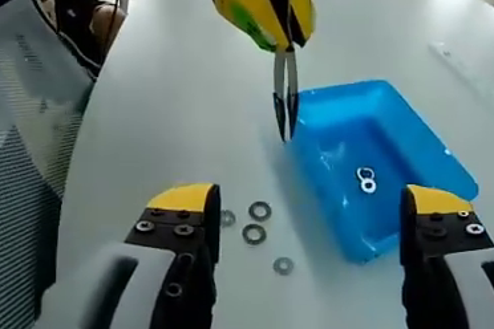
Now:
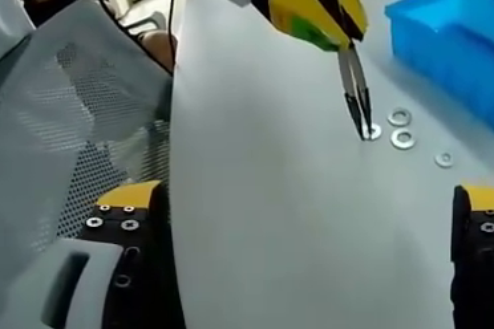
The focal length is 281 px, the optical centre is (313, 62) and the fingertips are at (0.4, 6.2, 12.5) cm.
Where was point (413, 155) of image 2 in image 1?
[258, 252]
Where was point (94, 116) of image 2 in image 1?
[16, 114]
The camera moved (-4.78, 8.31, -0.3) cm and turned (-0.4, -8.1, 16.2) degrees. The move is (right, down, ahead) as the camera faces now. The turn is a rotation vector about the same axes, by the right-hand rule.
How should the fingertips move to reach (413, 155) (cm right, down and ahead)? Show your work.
In image 1: (258, 252)
Lens distortion: too large to triangulate
Depth ≈ 18.3 cm
Right of the camera ≈ 7.1 cm
Down from the camera ≈ 6.7 cm
Offset = (right, down, depth) − fingertips = (7.1, 6.7, 18.3) − (0.4, 6.2, 12.5) = (6.7, 0.5, 5.8) cm
Between the fingers? no
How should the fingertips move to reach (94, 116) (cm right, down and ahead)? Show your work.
In image 1: (16, 114)
Lens distortion: too large to triangulate
Depth ≈ 20.5 cm
Right of the camera ≈ -20.8 cm
Down from the camera ≈ 5.2 cm
Offset = (right, down, depth) − fingertips = (-20.8, 5.2, 20.5) − (0.4, 6.2, 12.5) = (-21.2, -1.0, 8.0) cm
Between the fingers? no
